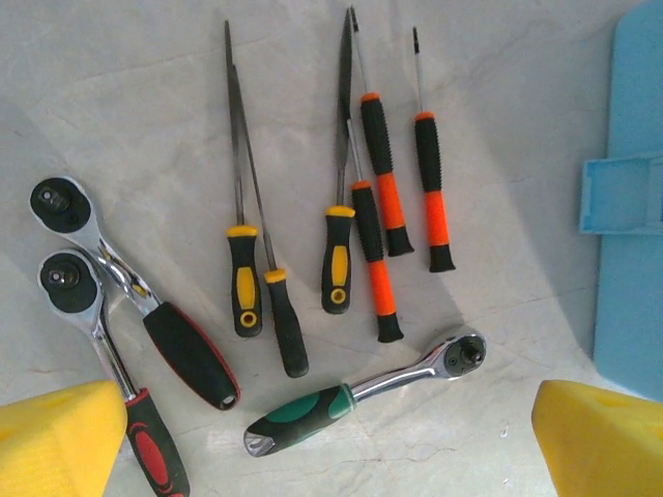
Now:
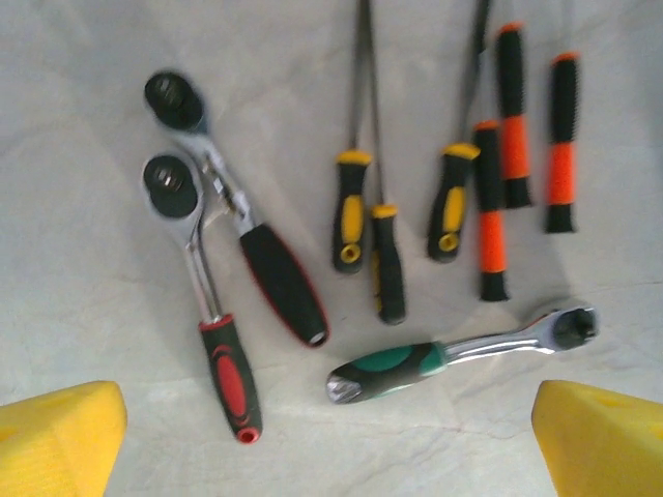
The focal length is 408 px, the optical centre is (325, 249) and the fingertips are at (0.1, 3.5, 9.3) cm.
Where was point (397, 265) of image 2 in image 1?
[295, 322]
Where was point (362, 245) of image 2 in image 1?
[258, 310]
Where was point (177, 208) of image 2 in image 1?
[77, 302]
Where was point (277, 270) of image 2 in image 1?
[180, 346]
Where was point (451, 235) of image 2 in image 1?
[340, 289]
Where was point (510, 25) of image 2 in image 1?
[370, 94]
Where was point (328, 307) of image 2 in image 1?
[237, 369]
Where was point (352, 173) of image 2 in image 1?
[242, 245]
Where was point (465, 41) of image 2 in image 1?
[332, 112]
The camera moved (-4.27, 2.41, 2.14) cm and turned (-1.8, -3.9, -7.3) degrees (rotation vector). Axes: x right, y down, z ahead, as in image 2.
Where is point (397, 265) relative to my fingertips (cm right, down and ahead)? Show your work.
Match in image 1: (295, 322)
Lens distortion: small
Without the rotation = (295, 322) rotated by (1.8, 3.9, 7.3) degrees = (315, 306)
Shift in x = 315 - 397 = -82 px
Pixels from centre = 315 - 325 = -10 px
Depth = (focal length * move right - pixels from centre * move ahead) / shift = (408 * (-4.27) - (-10) * 2.14) / (-82) = (-1742.16 - (-21.4)) / (-82) = -1720.76 / (-82) = 21.0 cm
Right of the camera = (x - centre x) * depth / focal length = (397 - 325) * 21.0 / 408 = 3.7 cm
Down from the camera = (y - centre y) * depth / focal length = (265 - 249) * 21.0 / 408 = 0.8 cm
From the fingertips = (right, down, depth) - fingertips = (3.7, 0.8, 21.0) - (0.1, 3.5, 9.3) = (3.6, -2.7, 11.7) cm
Between the fingers? no
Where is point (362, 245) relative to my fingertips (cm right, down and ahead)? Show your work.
Match in image 1: (258, 310)
Lens distortion: small
Without the rotation = (258, 310) rotated by (1.8, 3.9, 7.3) degrees = (280, 289)
Shift in x = 280 - 362 = -82 px
Pixels from centre = 280 - 325 = -45 px
Depth = (focal length * move right - pixels from centre * move ahead) / shift = (408 * (-4.27) - (-45) * 2.14) / (-82) = (-1742.16 - (-96.3)) / (-82) = -1645.86 / (-82) = 20.1 cm
Right of the camera = (x - centre x) * depth / focal length = (362 - 325) * 20.1 / 408 = 1.8 cm
Down from the camera = (y - centre y) * depth / focal length = (245 - 249) * 20.1 / 408 = -0.2 cm
From the fingertips = (right, down, depth) - fingertips = (1.8, -0.2, 20.1) - (0.1, 3.5, 9.3) = (1.7, -3.7, 10.8) cm
Between the fingers? no
